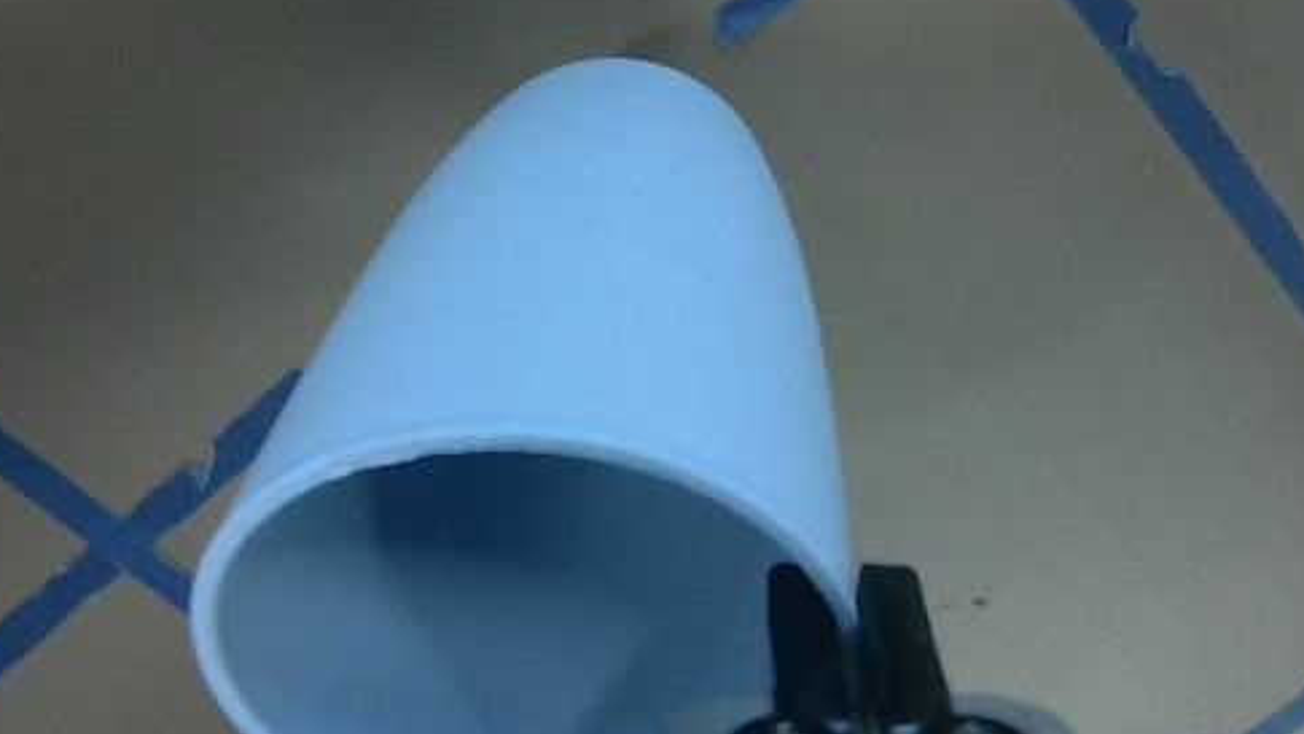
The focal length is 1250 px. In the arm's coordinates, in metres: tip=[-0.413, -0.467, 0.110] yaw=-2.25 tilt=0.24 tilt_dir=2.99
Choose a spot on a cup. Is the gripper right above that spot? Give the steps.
Cup: at (587, 361)
Going straight down, the gripper lands at: (735, 297)
Error right in the image ≈ -0.030 m
Error up in the image ≈ 0.047 m, after correcting for the viewing angle (in raw pixels, the point is below the landing spot)
Image right, in the arm's axes = (cos(yaw), sin(yaw)) = (cos(-2.25), sin(-2.25)) = (-0.628, -0.778)
Image up, in the arm's axes = (-sin(yaw), cos(yaw)) = (0.778, -0.628)
Move = error right × image right + error up × image up = -0.030 × (-0.628, -0.778) + 0.047 × (0.778, -0.628) = (0.055, -0.006) m
New position = tip + move = (-0.413, -0.467) + (0.055, -0.006) = (-0.358, -0.473) m
Distance to move = √(0.055² + (-0.006)²) = 0.055 m
Lined up (within 0.02 m)? 0.055 ≥ 0.02, so no
